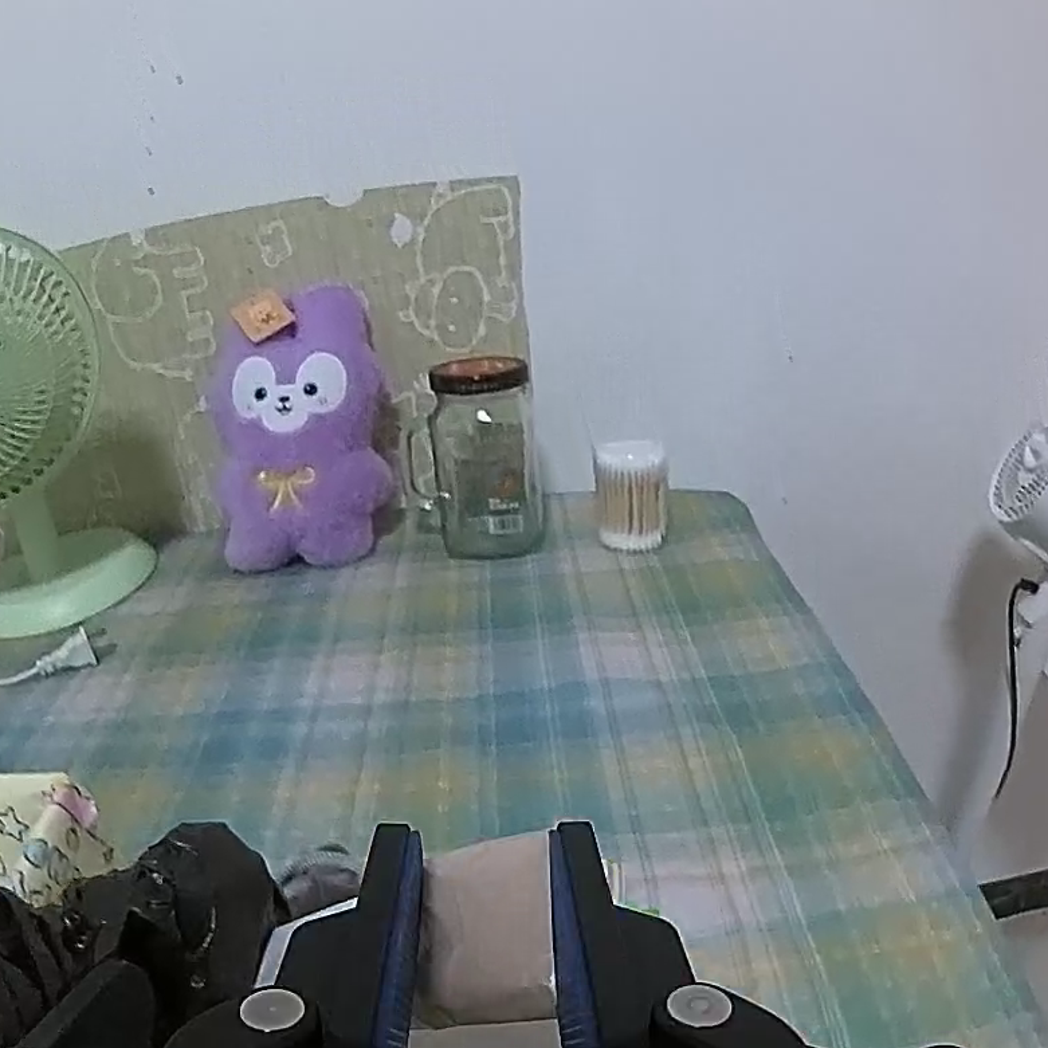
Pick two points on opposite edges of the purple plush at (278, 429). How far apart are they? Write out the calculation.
True span ≈ 12.1 cm
Edges: (220, 436), (374, 420)
Apparent span = √((374 − 220)² + (436 − 420)²) = 155 px
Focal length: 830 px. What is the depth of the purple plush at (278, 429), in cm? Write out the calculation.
Depth = focal length × true span ÷ apparent span = 830 × 12.1 ÷ 155 = 64.8 cm
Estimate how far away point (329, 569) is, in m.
0.63
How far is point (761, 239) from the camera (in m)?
0.61
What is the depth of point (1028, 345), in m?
0.63
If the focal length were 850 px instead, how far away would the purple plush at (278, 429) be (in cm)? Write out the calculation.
Depth = focal length × true span ÷ apparent span = 850 × 12.1 ÷ 155 = 66.4 cm
